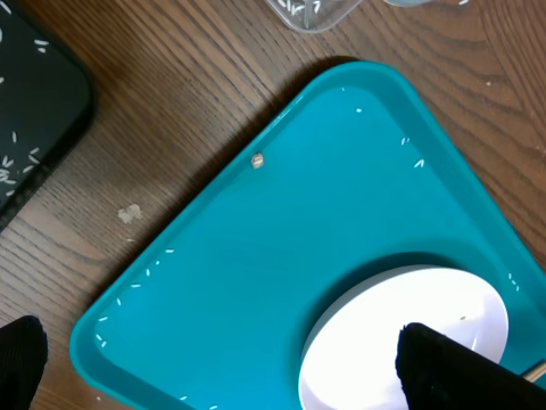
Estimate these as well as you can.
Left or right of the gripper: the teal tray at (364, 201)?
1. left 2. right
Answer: 2.
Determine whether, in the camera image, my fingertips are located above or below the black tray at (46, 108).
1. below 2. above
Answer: 1.
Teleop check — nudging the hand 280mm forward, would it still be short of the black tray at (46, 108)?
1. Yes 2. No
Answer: 2.
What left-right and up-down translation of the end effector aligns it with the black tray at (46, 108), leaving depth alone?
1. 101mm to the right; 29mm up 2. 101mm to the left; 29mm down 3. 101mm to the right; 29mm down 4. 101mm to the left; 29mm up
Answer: 4.
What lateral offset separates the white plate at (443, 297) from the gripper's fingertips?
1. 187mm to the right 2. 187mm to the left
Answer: 1.
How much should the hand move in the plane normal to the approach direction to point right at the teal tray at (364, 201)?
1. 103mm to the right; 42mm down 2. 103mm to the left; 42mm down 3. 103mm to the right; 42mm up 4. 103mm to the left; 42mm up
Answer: 1.
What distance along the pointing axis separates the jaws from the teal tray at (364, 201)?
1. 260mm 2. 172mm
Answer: 2.
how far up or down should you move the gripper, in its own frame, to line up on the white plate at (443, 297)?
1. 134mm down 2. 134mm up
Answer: 1.
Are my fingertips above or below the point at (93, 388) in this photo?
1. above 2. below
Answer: 1.
